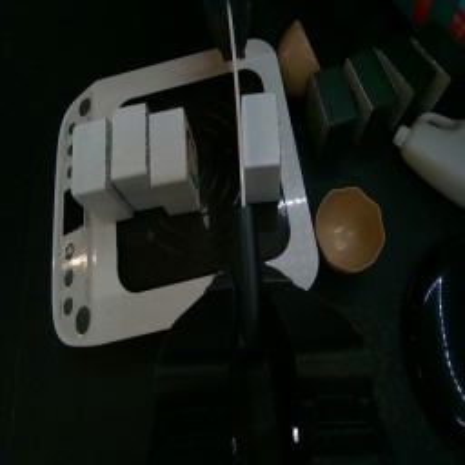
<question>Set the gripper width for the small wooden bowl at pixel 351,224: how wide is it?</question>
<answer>4.2 cm</answer>
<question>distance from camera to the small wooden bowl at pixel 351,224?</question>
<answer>19.9 cm</answer>
